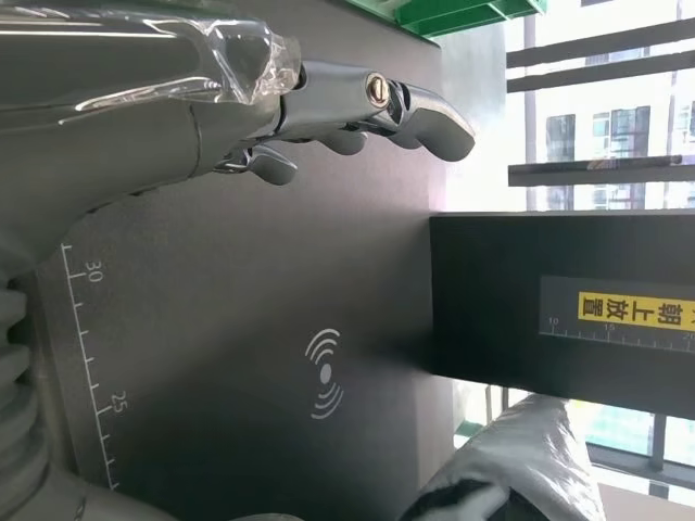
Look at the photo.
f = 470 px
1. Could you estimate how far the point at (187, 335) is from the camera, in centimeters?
Maybe 20cm.
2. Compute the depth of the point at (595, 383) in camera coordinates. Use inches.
Somewhere near 14in.
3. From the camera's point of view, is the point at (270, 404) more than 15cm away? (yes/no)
Yes.
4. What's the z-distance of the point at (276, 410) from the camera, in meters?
About 0.25m from the camera.
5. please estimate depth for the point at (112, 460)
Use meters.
Estimated at 0.17m.
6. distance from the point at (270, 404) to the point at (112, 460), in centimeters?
roughly 9cm
